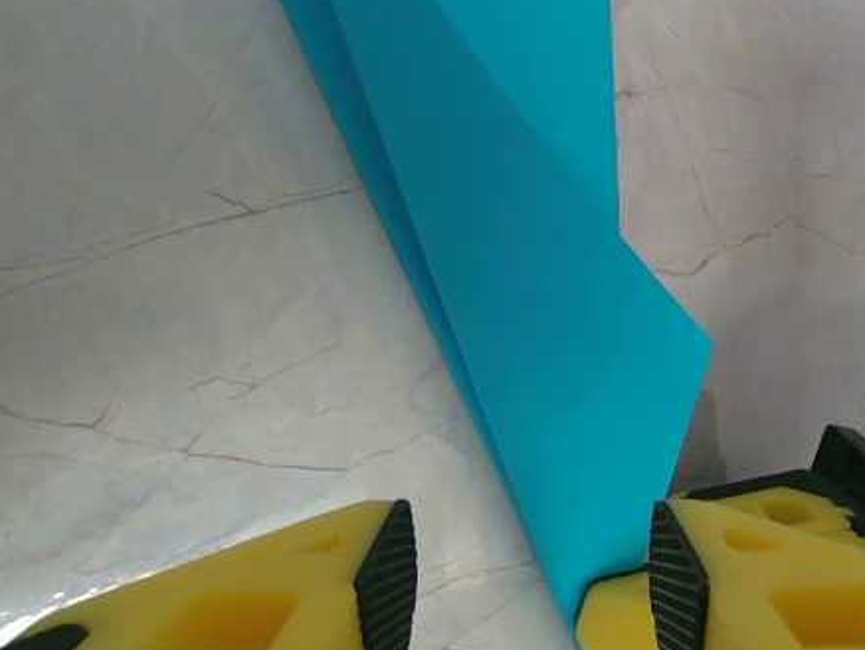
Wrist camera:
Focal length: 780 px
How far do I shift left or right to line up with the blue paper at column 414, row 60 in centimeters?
With respect to the gripper tips, the lateral displacement of the blue paper at column 414, row 60 is 1.8 cm to the left.
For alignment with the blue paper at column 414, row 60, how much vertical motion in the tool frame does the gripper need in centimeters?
In the tool frame, the up-or-down offset from the tool line to the blue paper at column 414, row 60 is 4.5 cm up.
